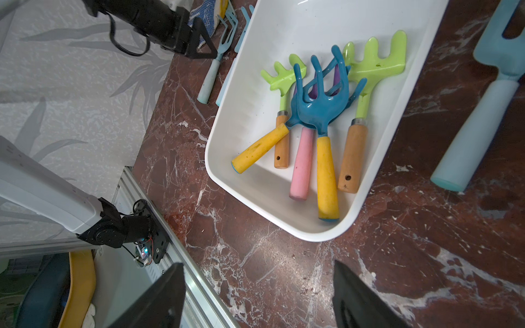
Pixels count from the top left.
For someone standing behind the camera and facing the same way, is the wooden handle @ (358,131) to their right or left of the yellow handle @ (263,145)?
right
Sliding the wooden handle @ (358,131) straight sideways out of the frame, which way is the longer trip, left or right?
left
